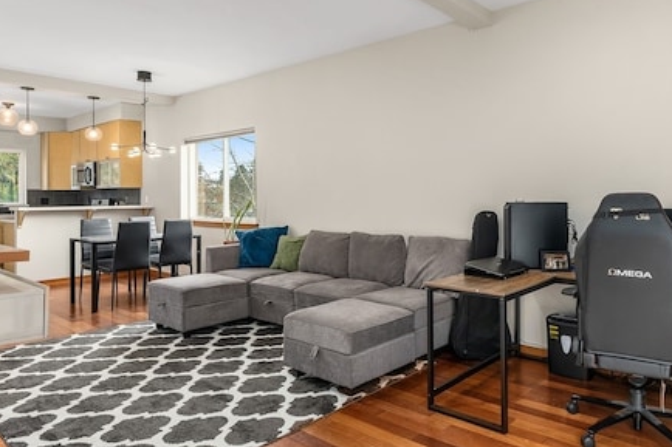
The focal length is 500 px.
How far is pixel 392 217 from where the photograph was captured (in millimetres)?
4706

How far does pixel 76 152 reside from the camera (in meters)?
9.16

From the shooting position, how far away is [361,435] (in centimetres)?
265

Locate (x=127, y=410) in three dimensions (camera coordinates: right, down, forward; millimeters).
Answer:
(-1169, 1062, 3096)

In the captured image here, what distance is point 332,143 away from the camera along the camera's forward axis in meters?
5.25

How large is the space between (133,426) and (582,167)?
3216mm

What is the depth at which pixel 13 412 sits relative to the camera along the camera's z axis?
124 inches

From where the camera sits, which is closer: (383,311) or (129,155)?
(383,311)

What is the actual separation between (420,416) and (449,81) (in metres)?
2.69

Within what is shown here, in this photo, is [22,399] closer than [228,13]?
Yes

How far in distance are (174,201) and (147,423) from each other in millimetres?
4949

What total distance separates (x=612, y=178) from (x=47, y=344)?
4552 mm

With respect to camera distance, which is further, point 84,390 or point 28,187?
point 28,187

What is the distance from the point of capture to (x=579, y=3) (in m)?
3.34

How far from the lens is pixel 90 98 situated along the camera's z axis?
7.26 metres

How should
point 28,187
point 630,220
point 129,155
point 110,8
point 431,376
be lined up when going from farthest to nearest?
1. point 28,187
2. point 129,155
3. point 110,8
4. point 431,376
5. point 630,220

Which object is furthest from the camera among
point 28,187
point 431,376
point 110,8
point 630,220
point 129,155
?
point 28,187

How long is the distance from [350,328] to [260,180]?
3380 mm

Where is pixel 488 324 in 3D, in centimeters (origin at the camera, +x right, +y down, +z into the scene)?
(113, 74, 365)

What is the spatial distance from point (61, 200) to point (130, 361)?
593cm

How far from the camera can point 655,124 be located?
3.05m

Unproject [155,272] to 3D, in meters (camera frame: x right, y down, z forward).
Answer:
(-2.58, 0.70, 7.74)

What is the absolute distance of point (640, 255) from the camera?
216 centimetres
